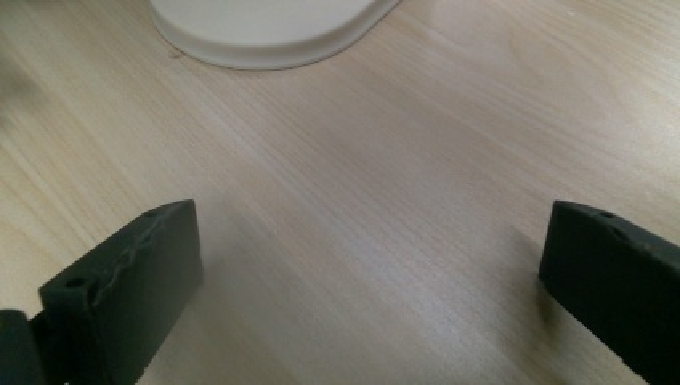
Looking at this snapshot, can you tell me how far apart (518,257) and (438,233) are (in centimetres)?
2.4

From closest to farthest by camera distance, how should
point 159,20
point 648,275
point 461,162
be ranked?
point 648,275
point 461,162
point 159,20

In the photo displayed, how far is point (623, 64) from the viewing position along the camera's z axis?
136mm

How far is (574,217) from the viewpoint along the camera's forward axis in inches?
2.98

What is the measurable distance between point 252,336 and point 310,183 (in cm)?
4.9

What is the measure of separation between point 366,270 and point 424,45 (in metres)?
0.09

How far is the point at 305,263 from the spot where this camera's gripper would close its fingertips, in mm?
26

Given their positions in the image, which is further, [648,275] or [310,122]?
[310,122]

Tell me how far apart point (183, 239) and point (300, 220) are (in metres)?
0.04

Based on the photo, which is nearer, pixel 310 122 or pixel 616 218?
pixel 616 218

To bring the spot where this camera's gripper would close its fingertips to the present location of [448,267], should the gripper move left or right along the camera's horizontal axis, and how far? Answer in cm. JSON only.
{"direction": "right", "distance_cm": 2.3}

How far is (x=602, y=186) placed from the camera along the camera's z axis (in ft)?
0.37

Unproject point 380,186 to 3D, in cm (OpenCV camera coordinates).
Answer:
(1.4, -0.2, 11.4)

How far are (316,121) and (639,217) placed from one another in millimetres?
109

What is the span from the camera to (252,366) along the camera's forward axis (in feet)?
0.29

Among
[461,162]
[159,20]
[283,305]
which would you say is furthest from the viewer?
[159,20]

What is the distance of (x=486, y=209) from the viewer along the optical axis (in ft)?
0.36

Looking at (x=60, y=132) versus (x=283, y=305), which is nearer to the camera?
(x=283, y=305)

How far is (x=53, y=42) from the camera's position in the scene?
0.14m

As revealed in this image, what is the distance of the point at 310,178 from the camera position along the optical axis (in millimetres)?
115

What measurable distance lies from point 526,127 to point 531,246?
0.04m

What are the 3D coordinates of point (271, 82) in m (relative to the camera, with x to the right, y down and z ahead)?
(-0.026, -0.042, 0.133)

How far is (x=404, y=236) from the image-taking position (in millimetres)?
107

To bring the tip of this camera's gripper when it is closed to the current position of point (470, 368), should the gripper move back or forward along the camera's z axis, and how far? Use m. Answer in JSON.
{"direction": "back", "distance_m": 0.021}

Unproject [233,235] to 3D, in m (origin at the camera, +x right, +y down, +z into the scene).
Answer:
(-0.032, 0.013, 0.106)

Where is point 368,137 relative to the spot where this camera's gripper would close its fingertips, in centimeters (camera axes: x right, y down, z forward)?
(0.1, -2.6, 1.0)

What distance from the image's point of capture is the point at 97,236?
0.10m
